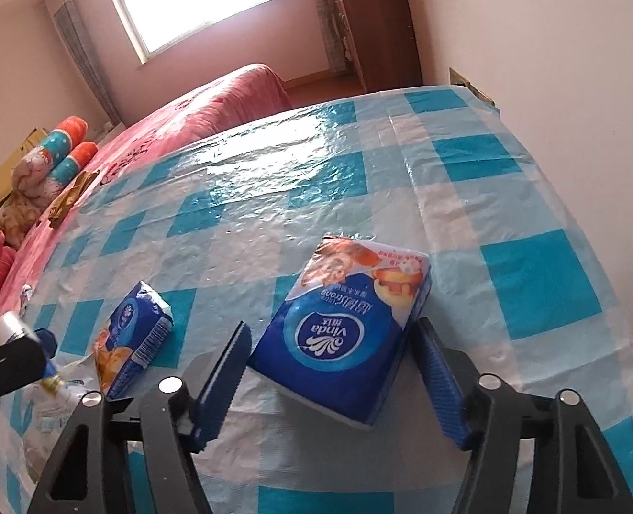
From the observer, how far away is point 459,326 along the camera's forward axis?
0.387 ft

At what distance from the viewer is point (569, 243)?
0.120m

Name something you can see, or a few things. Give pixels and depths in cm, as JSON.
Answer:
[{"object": "wooden cabinet", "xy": [374, 14], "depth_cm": 101.6}, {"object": "larger blue tissue pack", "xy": [347, 321], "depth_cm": 11.2}, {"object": "small pack", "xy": [136, 331], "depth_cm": 15.1}, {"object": "checked table", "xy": [538, 278], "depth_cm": 11.7}]

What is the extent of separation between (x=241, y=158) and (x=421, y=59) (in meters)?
1.368

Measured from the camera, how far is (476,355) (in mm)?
108

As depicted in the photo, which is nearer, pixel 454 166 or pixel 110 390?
pixel 110 390

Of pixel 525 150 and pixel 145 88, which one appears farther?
pixel 145 88

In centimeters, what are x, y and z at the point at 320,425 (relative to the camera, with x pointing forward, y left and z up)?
(11.0, -0.1, -7.1)

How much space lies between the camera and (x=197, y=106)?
958 mm

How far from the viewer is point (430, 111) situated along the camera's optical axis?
241 mm

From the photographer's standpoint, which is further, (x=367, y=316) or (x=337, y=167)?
(x=337, y=167)

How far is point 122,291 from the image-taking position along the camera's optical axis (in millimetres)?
206

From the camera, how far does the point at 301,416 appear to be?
0.375 feet

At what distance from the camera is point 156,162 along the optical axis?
0.369 m

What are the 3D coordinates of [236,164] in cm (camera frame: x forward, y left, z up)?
(27.5, 8.0, 9.1)

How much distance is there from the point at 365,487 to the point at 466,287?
0.102 meters

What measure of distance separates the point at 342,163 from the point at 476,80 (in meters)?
0.762

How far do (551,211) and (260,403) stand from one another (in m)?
0.194
